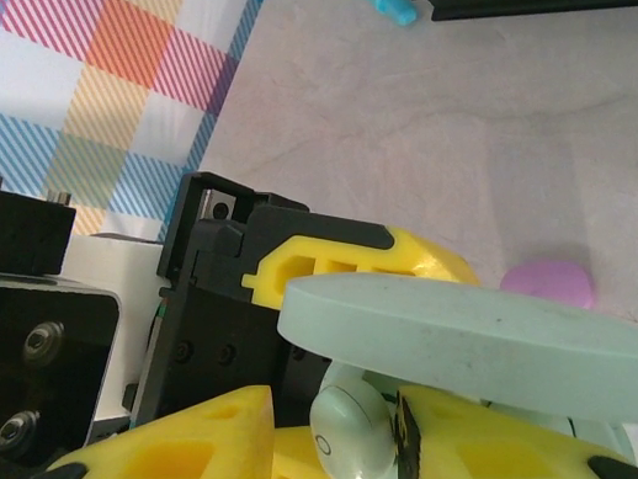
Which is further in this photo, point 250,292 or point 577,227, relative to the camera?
point 577,227

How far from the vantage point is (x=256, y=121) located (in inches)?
23.49

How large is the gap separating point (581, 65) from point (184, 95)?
502 mm

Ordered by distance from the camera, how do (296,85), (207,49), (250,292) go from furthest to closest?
(207,49) > (296,85) > (250,292)

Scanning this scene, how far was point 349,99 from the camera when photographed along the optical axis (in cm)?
50.0

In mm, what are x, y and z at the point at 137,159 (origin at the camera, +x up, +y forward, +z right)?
(110, 663, -249)

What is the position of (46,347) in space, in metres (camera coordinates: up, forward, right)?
(-0.021, 0.096, -0.053)

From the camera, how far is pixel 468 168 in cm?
40.0

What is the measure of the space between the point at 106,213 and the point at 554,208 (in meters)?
0.560

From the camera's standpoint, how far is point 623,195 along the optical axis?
322mm

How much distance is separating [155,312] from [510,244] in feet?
0.971

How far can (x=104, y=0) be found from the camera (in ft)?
1.831

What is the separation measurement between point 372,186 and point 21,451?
39.7 centimetres

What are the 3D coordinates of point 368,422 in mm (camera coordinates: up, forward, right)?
(-34, 91, 9)

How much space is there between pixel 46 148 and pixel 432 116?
456 mm

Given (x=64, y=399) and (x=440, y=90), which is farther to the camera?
(x=440, y=90)

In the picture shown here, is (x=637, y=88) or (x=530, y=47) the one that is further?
(x=530, y=47)

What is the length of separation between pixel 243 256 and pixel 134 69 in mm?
576

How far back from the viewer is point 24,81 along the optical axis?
538mm

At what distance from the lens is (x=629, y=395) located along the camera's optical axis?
0.185 ft

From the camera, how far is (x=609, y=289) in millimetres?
320

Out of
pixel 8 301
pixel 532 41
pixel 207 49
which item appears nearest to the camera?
pixel 8 301

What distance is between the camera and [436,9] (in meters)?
0.437
